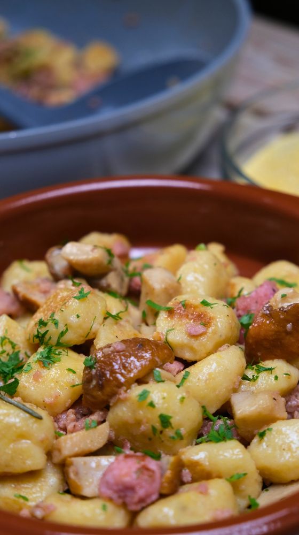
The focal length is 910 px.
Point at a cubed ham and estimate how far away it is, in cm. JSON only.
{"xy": [132, 481], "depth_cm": 26.4}
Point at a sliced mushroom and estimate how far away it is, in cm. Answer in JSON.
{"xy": [121, 368], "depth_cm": 28.5}
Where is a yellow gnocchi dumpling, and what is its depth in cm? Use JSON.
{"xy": [191, 505], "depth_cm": 26.2}
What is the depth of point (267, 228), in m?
0.380
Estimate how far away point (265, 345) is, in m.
0.307
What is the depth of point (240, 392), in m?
0.296
